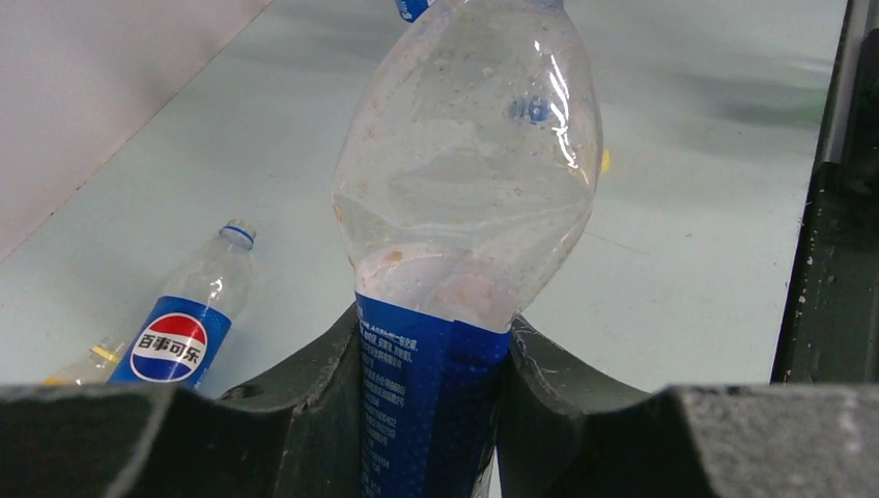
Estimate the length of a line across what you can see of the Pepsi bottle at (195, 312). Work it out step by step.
Physical span ≈ 5.9 cm
Edges: (162, 292), (227, 332)
Span in the image = sqrt((227 - 162)^2 + (332 - 292)^2) = 76 px
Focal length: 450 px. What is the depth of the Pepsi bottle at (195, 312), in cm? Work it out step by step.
Depth = focal length * physical span / span in the image = 450 * 5.9 / 76 = 34.9 cm
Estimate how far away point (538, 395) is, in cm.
6.9
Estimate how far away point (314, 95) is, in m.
0.528
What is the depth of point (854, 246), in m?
0.317
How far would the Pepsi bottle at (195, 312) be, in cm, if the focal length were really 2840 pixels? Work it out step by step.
Depth = focal length * physical span / span in the image = 2840 * 5.9 / 76 = 220.5 cm
